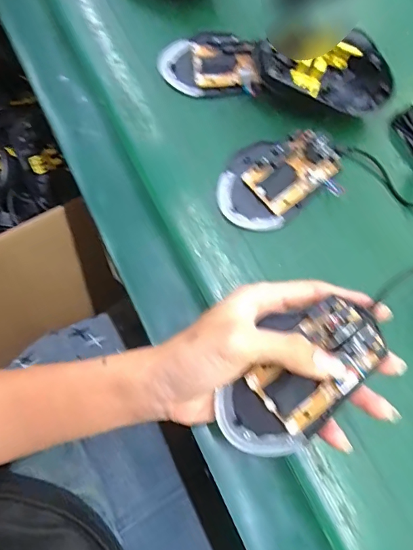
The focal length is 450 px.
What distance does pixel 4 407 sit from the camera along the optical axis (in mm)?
289

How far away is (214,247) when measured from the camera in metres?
0.360

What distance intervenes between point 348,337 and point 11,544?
0.256 metres

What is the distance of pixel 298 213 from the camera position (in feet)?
1.211

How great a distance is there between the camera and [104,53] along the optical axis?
40.9 cm

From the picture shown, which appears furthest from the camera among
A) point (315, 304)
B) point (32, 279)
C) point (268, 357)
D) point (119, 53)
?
point (32, 279)

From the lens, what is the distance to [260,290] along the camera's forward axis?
288 millimetres

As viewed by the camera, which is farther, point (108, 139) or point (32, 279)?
point (32, 279)

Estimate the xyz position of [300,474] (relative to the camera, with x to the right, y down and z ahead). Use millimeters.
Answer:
(64, 135, 310)

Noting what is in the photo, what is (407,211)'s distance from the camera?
1.257 ft

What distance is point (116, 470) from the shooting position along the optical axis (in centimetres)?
38.4

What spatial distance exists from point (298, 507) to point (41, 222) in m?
0.386

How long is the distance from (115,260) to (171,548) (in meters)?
0.247

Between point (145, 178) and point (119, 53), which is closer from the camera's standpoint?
point (145, 178)

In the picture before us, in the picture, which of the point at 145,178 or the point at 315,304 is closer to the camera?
the point at 315,304

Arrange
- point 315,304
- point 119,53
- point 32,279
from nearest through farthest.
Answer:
point 315,304, point 119,53, point 32,279

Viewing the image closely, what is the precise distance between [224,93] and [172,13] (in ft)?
0.343

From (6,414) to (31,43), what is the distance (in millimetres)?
339

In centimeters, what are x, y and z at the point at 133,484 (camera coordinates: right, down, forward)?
(-6.2, 17.9, 39.1)

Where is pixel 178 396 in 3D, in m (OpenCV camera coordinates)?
(-0.017, 0.074, 0.278)

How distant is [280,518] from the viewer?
30.0cm

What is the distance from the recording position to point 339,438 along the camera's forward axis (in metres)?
0.268

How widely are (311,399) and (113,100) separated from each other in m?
0.300
